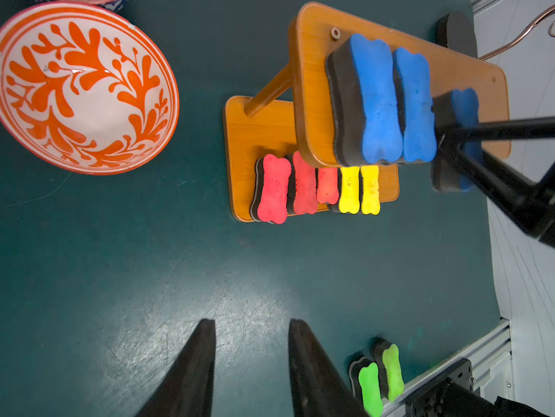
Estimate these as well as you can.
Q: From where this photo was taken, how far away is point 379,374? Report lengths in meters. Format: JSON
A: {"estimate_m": 0.369}
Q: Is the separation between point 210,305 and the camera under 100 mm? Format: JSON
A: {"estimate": false}
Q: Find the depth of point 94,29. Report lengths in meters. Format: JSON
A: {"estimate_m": 0.159}
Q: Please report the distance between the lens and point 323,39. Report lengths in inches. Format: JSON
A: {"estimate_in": 5.9}
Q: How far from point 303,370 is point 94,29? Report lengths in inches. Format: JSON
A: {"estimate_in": 9.5}
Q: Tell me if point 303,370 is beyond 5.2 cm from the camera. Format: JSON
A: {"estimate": true}
